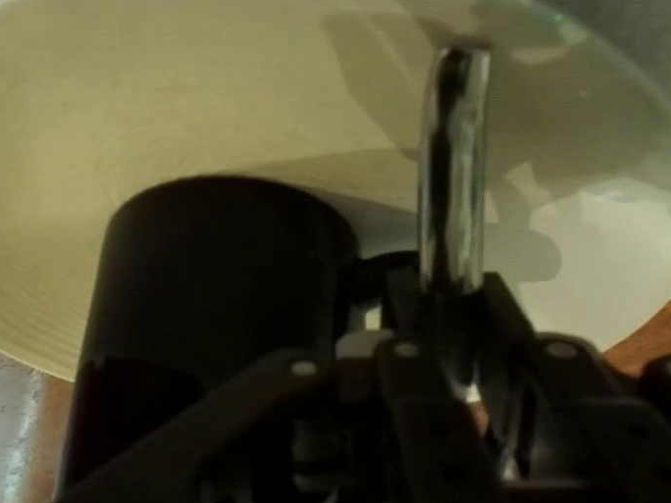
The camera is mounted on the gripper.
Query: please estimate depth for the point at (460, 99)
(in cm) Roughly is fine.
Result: 15 cm.
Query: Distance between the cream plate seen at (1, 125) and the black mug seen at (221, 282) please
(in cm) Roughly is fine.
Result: 6 cm.
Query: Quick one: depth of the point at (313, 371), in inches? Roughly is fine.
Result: 5 in.
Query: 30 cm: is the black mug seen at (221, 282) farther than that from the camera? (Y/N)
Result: N.
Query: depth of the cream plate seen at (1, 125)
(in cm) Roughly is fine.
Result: 17 cm.
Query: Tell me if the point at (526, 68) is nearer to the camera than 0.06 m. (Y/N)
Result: N.
